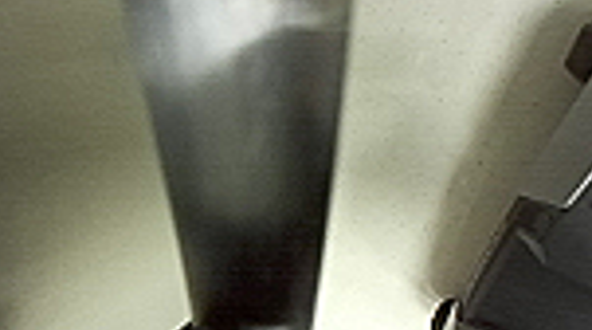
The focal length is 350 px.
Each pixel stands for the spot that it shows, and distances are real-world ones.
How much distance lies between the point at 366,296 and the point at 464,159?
1.423 ft

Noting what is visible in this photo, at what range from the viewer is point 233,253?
0.068 m

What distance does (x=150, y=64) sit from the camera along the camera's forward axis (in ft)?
0.196

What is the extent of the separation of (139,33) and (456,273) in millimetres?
826

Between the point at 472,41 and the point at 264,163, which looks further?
the point at 472,41

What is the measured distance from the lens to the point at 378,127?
27.00 inches

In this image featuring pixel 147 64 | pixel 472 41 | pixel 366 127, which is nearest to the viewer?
pixel 147 64

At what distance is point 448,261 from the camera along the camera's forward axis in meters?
0.759

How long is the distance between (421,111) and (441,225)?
245mm

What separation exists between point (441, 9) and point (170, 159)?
625mm

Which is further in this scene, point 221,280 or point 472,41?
point 472,41

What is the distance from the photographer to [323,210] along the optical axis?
0.070 meters

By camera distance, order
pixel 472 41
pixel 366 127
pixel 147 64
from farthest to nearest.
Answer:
pixel 366 127
pixel 472 41
pixel 147 64

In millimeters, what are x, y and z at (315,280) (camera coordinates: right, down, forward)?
(4, 25, 77)

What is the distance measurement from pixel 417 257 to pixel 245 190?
80.0cm

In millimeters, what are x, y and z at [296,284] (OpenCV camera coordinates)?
(0, 25, 74)

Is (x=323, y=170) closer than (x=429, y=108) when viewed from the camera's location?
Yes

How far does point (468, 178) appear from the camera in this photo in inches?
26.44

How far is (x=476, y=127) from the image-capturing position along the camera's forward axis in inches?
25.01

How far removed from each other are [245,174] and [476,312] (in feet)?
1.957

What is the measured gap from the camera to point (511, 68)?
57.7 cm

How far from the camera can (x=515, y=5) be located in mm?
536

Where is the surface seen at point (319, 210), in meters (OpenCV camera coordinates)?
(0.004, 0.009, 0.069)
